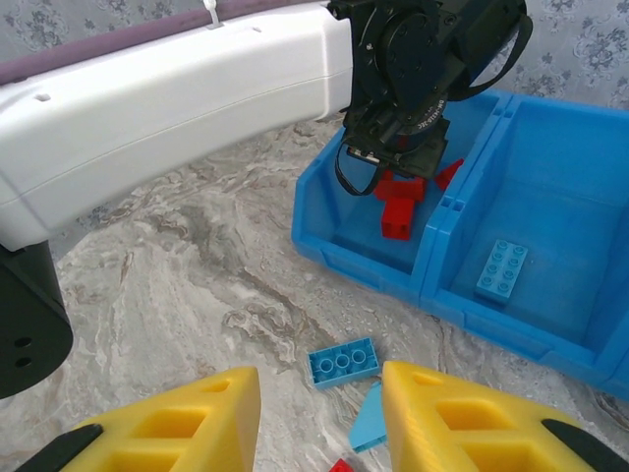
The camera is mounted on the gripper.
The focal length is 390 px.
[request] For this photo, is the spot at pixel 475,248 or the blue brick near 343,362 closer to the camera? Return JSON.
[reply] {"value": "blue brick near 343,362"}
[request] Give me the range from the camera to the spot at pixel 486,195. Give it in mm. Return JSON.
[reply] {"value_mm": 404}
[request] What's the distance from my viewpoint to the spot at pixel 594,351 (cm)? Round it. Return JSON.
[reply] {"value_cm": 30}
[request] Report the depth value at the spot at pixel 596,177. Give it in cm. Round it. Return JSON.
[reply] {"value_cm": 41}
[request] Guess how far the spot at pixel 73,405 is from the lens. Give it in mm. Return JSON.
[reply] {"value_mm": 417}
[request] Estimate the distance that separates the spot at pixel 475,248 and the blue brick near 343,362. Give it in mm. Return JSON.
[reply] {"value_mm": 194}
